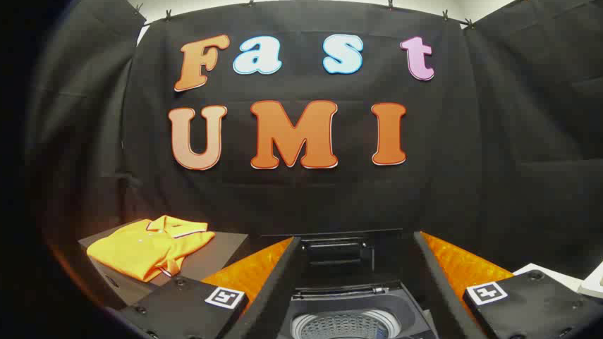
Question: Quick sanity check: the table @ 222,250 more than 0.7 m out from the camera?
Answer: no

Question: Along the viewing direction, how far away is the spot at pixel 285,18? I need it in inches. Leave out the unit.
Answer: 39.3

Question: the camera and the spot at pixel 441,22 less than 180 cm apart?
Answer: yes

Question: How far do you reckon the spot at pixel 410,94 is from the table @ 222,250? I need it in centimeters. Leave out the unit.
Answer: 107.2

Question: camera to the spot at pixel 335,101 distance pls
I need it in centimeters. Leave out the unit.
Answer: 98.8

